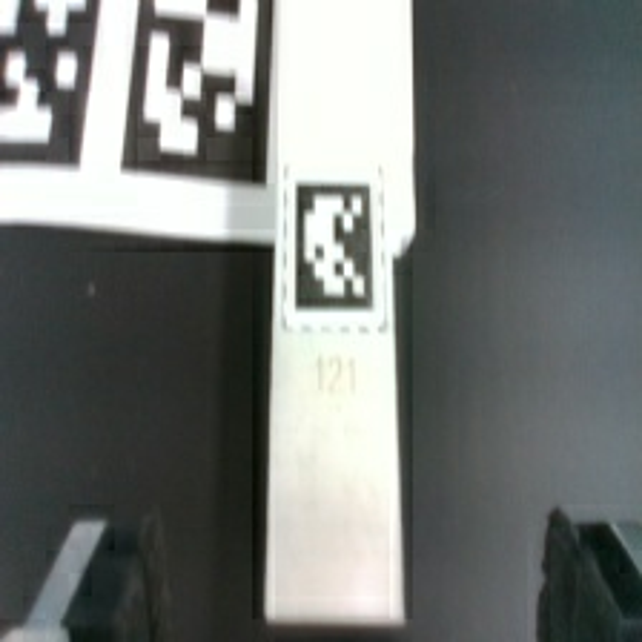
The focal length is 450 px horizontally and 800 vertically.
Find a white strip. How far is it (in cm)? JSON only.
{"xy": [107, 104], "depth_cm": 15.6}
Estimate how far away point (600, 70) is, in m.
0.165
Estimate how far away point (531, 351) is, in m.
0.145
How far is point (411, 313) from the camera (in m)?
0.146
